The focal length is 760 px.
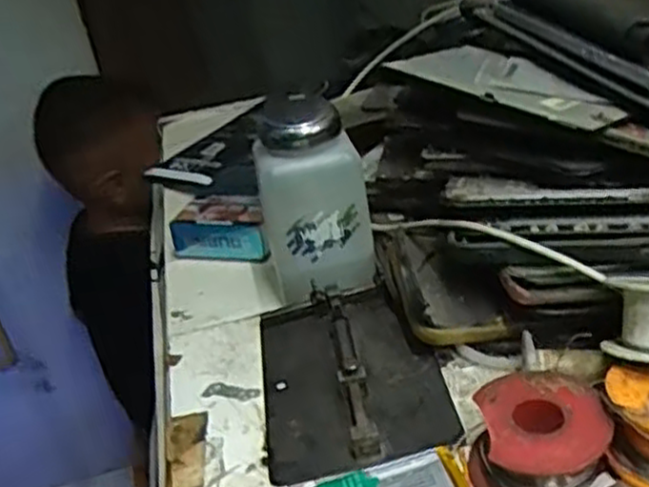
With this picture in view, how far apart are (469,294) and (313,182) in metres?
0.093

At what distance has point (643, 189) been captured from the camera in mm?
320

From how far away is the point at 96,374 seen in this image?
155.3 cm

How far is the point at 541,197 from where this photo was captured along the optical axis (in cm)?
33.1

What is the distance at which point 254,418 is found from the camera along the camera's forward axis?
33.7cm

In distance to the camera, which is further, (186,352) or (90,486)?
(90,486)

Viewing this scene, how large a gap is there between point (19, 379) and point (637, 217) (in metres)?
1.476

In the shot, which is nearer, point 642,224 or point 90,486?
point 642,224

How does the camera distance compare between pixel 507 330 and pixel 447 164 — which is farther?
pixel 447 164

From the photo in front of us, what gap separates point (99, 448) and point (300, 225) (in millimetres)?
1436

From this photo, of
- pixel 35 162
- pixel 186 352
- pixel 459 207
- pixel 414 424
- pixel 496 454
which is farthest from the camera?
pixel 35 162

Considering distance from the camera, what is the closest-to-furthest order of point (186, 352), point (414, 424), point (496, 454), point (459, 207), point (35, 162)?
point (496, 454) → point (414, 424) → point (459, 207) → point (186, 352) → point (35, 162)

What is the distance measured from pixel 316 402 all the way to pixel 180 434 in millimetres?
60

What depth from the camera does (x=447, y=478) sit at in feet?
0.916

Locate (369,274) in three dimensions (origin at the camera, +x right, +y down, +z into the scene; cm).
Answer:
(2.4, 1.7, 39.7)

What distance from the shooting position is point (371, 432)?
0.296 m

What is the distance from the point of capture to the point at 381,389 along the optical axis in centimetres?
33.7

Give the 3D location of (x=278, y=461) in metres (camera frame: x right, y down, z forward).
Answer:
(-0.018, 0.088, 0.308)

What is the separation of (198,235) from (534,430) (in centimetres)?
26.6

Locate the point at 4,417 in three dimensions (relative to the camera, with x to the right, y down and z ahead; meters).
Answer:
(-0.659, 0.360, 1.621)

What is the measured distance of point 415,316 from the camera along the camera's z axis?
0.341 metres

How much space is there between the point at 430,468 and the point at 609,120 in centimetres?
17.0

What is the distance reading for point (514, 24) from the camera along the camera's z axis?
400mm
